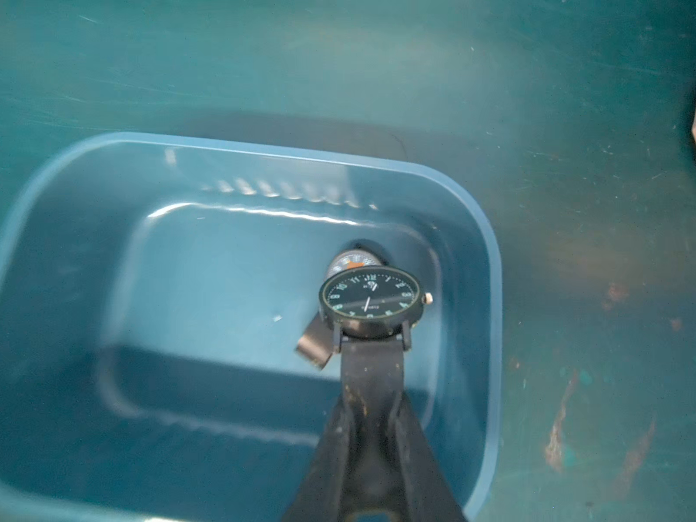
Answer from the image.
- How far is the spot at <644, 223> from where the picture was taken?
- 20.5 cm
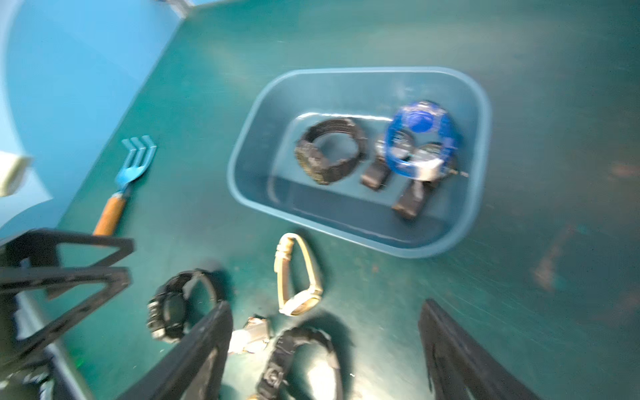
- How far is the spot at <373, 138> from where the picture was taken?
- 28.0 cm
